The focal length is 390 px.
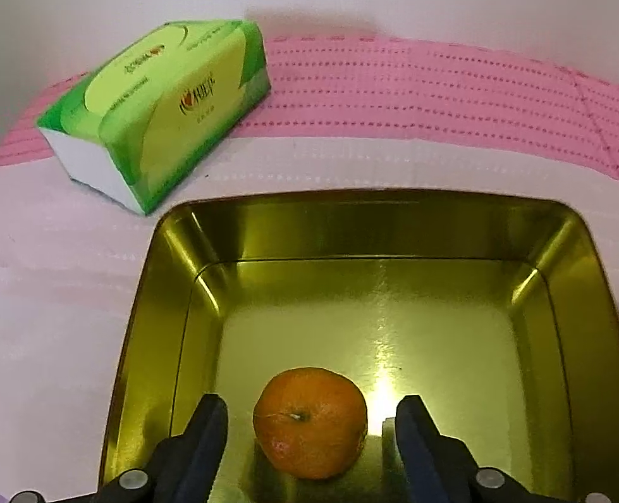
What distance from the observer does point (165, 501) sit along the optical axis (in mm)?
64

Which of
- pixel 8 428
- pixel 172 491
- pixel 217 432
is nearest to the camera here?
pixel 172 491

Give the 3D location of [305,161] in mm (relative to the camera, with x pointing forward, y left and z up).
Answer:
(228, 3, 54)

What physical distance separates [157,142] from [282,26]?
0.649 feet

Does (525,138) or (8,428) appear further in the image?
(525,138)

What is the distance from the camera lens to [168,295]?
0.149 meters

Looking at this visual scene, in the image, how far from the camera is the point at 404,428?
0.324ft

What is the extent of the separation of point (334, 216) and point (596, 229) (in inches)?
6.22

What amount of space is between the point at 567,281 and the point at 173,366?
172 mm

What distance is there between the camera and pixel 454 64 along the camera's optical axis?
0.276 metres

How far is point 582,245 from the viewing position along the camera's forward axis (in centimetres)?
12.8

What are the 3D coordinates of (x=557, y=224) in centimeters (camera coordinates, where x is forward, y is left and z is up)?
(13.8, -10.3, 1.4)

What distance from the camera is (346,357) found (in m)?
0.157

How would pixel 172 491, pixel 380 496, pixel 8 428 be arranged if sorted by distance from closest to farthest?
pixel 172 491 → pixel 380 496 → pixel 8 428

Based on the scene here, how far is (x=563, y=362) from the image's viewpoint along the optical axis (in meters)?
0.142

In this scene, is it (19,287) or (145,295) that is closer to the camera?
(145,295)

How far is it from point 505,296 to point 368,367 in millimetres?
73

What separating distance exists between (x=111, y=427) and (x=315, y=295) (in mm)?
103

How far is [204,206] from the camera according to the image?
5.92 inches

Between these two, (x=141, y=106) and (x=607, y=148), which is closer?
(x=141, y=106)

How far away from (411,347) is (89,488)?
16.0cm

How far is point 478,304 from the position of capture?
0.537 feet

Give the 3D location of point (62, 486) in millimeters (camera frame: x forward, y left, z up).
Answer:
(131, 118, -106)
